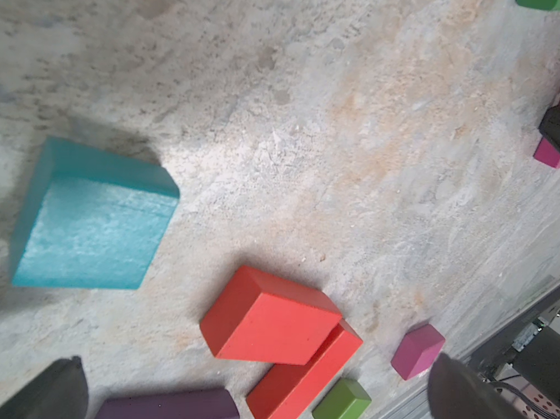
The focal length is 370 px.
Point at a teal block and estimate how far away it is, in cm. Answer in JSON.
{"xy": [101, 199], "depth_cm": 8.1}
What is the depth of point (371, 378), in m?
0.27
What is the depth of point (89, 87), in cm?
8.4
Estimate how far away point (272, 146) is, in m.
0.12
